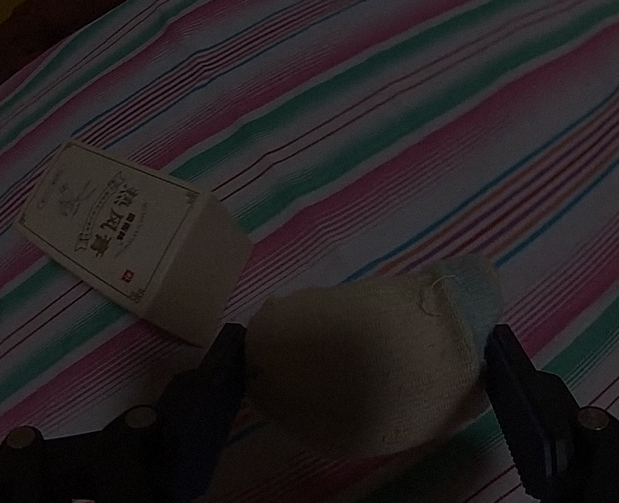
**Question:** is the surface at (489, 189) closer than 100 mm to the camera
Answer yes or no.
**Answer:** no

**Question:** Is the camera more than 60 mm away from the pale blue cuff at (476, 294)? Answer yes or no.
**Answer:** yes

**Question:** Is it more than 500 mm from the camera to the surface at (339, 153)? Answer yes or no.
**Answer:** no

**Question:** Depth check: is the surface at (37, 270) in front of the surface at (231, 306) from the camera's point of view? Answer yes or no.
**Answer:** no

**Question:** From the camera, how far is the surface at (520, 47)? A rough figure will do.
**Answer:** Around 212 mm.

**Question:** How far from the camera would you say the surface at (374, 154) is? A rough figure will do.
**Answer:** It's about 201 mm away.

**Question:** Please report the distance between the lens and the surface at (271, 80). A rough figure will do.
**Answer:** It's 231 mm away.

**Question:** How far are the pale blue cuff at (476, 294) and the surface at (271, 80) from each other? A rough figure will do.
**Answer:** Just about 176 mm.

